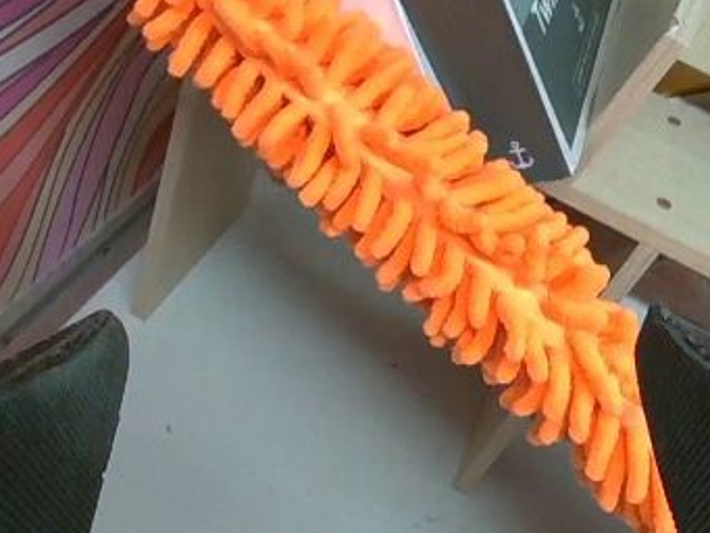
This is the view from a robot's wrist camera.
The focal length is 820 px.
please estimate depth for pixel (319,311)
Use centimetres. Around 62.8 cm.
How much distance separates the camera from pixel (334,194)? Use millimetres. That's 283 mm.
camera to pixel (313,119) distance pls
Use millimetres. It's about 285 mm away.
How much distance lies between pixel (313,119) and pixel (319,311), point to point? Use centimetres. I get 35.4 cm.
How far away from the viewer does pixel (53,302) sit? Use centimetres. The camera is 60.7 cm from pixel (53,302).
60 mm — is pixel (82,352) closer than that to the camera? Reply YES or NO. NO
